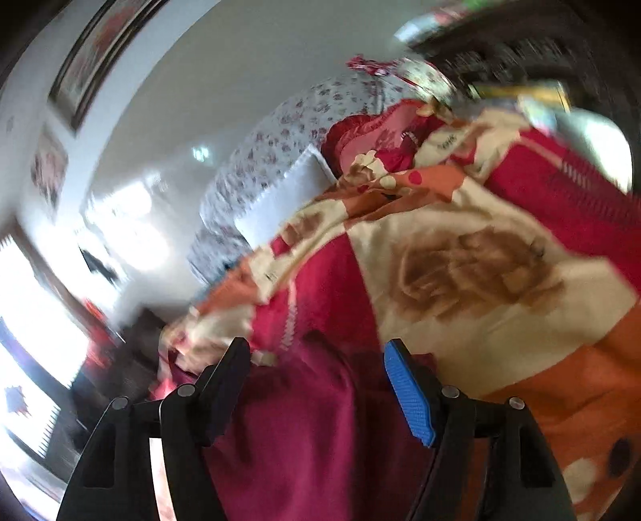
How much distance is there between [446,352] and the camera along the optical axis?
175 millimetres

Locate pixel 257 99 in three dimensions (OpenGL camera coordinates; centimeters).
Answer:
(-26.6, 80.2, -88.9)

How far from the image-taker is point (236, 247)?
95.1cm

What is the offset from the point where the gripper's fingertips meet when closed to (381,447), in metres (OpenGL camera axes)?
(0.042, -0.076, 0.001)

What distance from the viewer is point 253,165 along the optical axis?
2.711ft

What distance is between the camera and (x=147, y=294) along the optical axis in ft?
5.276

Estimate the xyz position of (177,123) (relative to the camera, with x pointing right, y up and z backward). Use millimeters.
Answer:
(-705, 775, -927)

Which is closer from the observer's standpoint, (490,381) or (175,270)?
(490,381)

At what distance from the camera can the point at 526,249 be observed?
0.203 metres

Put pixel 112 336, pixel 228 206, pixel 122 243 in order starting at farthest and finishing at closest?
pixel 112 336, pixel 122 243, pixel 228 206

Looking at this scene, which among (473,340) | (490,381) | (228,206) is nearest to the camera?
(490,381)

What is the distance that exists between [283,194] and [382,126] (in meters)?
0.382

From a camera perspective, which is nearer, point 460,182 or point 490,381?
point 490,381

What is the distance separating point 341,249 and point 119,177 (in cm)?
153.8

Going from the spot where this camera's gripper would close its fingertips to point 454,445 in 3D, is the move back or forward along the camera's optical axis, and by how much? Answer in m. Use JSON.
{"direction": "back", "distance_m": 0.082}

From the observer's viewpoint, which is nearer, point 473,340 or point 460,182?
point 473,340

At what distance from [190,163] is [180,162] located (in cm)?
6.1

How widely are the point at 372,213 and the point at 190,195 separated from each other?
1150 mm

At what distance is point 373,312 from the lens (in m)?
0.281

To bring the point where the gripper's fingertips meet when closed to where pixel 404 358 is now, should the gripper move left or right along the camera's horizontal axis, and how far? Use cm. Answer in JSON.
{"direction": "right", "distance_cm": 3.7}

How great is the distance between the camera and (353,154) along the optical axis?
688 millimetres

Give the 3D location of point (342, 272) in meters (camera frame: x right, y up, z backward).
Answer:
(0.037, 0.004, -0.340)

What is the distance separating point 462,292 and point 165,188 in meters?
1.442

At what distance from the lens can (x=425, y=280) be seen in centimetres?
26.2

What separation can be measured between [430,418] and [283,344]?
0.973ft

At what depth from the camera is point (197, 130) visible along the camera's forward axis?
956 mm

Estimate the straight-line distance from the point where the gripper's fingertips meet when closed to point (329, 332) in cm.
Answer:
16.7
